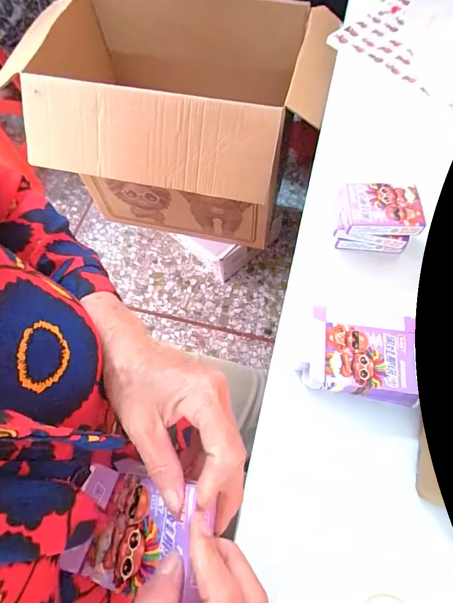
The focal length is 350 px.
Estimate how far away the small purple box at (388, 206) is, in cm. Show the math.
Opposite edges: (340, 211), (424, 214)
Actual span ≈ 10.3 cm
Span in pixels = √((424 − 340)² + (214 − 211)²) = 84 px
Distance = focal length × actual span / span in pixels = 350 × 10.3 / 84 = 42.9 cm
